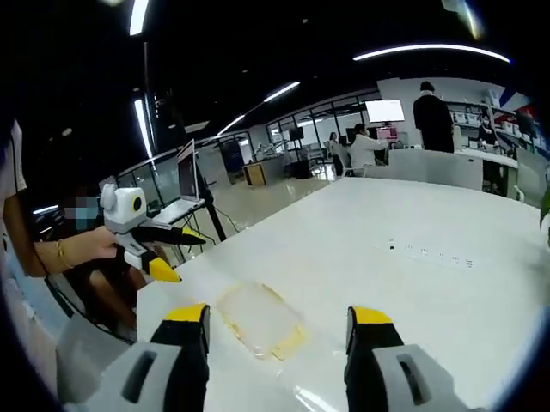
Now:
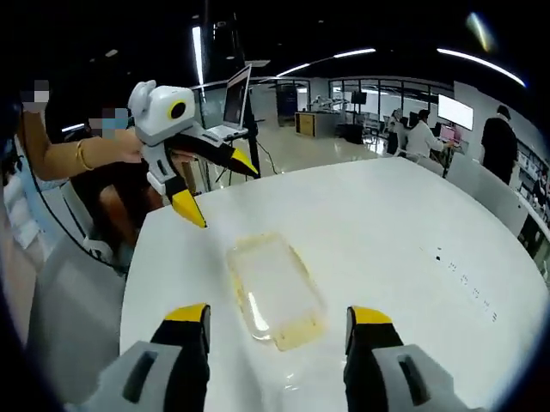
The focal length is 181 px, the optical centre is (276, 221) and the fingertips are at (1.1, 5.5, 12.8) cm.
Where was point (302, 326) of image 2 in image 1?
[291, 337]
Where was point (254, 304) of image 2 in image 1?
[248, 332]
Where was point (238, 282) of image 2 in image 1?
[230, 321]
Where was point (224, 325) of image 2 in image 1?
[228, 354]
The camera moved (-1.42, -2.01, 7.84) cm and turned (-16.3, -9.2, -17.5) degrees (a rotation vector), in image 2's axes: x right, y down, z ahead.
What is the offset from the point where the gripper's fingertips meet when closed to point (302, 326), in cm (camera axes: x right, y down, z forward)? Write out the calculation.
Same point in image 1: (291, 337)
Lens distortion: too large to triangulate
Depth by eye ≈ 19.8 cm
Right of the camera ≈ 3.4 cm
Down from the camera ≈ 13.2 cm
From the fingertips = (right, down, depth) - fingertips = (3.4, 13.2, 19.8) - (1.1, 5.5, 12.8) = (2.3, 7.7, 7.0) cm
Between the fingers? no
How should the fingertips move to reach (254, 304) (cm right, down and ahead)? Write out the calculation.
Same point in image 1: (248, 332)
Lens distortion: too large to triangulate
Depth by eye ≈ 22.9 cm
Right of the camera ≈ -2.9 cm
Down from the camera ≈ 11.4 cm
From the fingertips = (right, down, depth) - fingertips = (-2.9, 11.4, 22.9) - (1.1, 5.5, 12.8) = (-4.0, 5.9, 10.1) cm
Between the fingers? no
